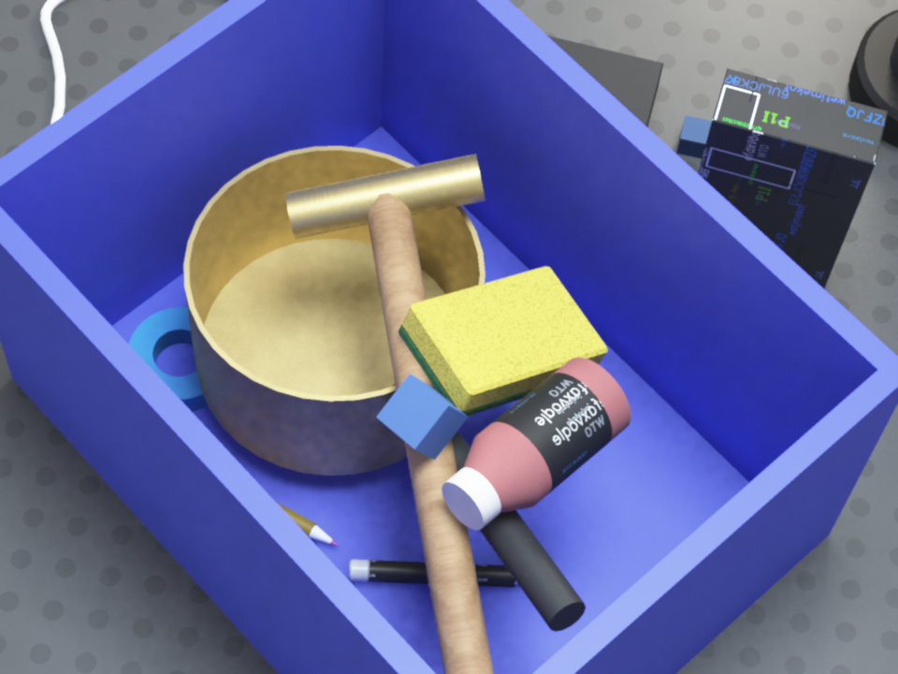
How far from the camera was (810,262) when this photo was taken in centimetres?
131.2

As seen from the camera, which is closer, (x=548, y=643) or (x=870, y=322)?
(x=548, y=643)

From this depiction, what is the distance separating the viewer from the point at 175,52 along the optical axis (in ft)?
3.837

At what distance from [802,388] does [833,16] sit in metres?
0.385

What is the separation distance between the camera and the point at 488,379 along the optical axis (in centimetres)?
115.1

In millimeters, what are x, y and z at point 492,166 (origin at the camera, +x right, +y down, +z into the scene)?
(26, -103, 1312)

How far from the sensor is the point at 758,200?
127.0 cm

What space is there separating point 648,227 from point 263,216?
0.804ft

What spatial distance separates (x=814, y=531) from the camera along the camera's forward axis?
4.077 ft

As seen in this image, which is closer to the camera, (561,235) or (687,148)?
(561,235)

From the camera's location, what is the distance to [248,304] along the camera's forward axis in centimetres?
132.2

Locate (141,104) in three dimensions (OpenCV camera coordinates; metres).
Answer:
(-0.165, -0.125, 1.171)

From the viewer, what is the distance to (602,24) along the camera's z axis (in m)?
1.456

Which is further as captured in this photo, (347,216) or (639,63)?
(639,63)

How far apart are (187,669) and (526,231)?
1.094ft

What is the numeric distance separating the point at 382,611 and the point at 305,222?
22.9 centimetres

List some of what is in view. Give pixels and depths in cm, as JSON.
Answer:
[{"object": "box", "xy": [792, 164], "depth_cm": 122.7}, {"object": "block", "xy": [693, 137], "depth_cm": 139.7}]

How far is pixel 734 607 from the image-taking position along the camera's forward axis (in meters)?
1.232
